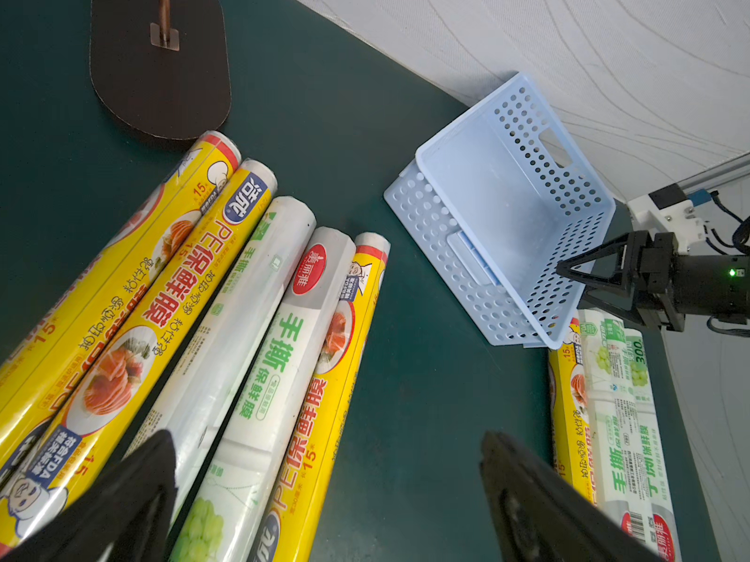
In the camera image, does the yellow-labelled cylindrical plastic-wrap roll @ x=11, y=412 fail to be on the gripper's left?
No.
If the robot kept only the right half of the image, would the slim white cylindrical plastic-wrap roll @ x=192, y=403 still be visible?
No.
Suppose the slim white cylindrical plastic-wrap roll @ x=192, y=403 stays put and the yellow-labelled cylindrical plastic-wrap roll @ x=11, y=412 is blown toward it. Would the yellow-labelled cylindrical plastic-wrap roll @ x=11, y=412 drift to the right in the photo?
Yes.
